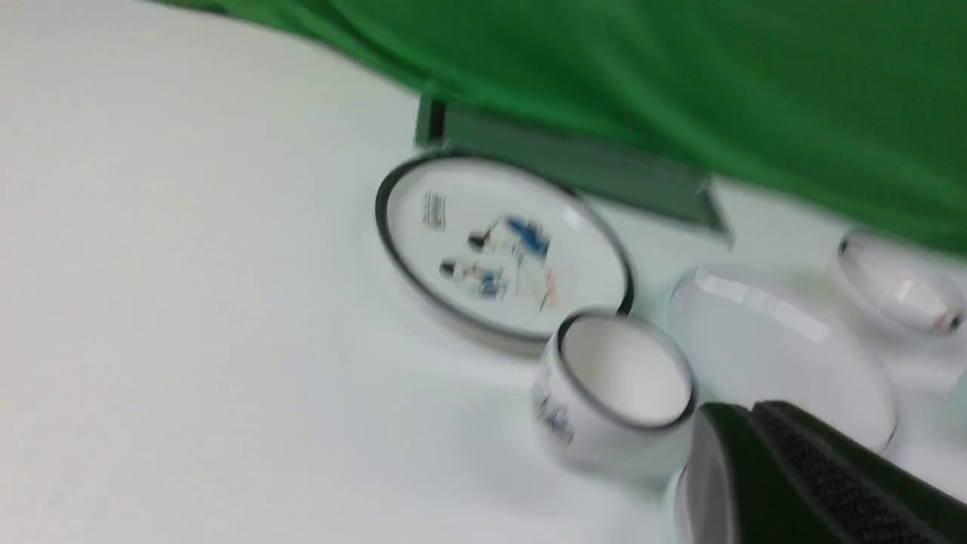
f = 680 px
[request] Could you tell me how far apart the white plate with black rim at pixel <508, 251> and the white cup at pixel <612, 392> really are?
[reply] Just about 0.123 m.
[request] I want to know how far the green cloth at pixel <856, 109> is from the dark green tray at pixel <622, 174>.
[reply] About 0.272 m.
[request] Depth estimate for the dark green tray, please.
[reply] Its depth is about 0.573 m.
